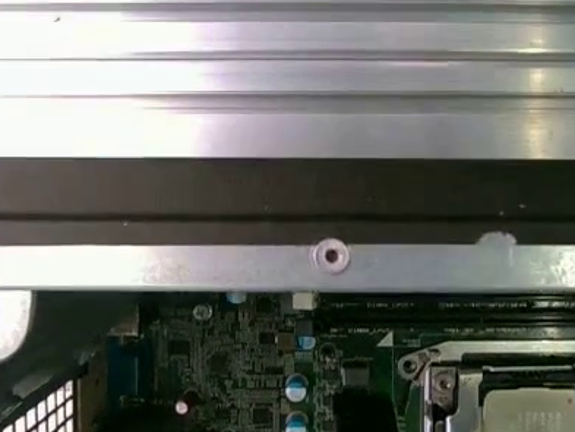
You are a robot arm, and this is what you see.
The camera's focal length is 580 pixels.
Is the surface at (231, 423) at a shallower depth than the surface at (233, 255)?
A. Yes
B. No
B
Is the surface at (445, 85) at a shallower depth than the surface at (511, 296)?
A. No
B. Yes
A
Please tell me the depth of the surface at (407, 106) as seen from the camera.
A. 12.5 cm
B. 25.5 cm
B
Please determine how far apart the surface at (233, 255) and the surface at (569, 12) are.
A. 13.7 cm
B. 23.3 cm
B
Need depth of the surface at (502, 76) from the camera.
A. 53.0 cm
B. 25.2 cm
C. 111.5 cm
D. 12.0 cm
B
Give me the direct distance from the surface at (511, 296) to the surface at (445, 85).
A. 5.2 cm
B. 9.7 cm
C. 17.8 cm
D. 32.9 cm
B
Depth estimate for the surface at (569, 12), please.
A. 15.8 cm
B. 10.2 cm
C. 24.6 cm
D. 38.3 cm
C
